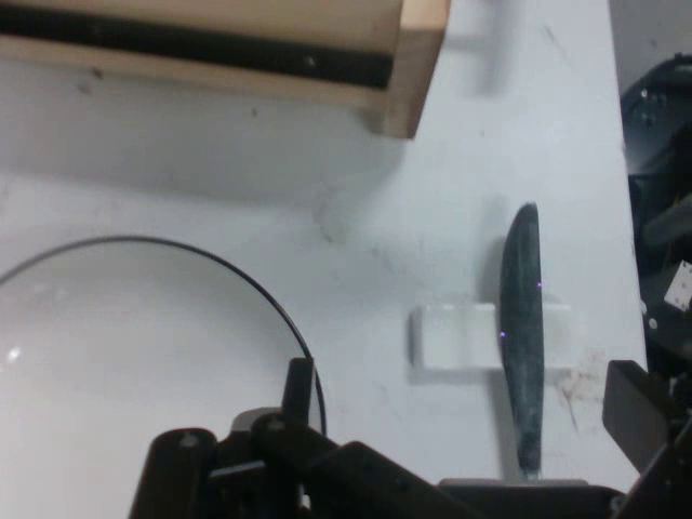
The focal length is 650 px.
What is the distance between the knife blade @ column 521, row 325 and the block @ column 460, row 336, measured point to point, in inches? 1.0 in.
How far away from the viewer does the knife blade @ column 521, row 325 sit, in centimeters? 28.1 cm.
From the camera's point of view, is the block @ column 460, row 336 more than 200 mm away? Yes.
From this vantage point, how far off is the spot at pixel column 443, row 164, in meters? 0.323 m.
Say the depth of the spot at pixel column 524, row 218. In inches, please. 11.4 in.
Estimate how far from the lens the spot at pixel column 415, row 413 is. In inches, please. 11.6 in.
